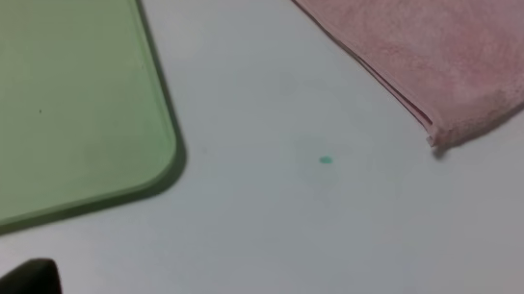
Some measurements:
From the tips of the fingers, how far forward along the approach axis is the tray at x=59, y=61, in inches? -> 13 in
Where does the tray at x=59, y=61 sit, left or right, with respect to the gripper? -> Left
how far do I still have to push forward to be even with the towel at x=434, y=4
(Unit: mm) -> 401 mm
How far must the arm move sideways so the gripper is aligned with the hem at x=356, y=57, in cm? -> Right 6 cm
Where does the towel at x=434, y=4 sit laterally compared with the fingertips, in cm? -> Right 13 cm
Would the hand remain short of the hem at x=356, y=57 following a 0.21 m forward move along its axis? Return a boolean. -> True
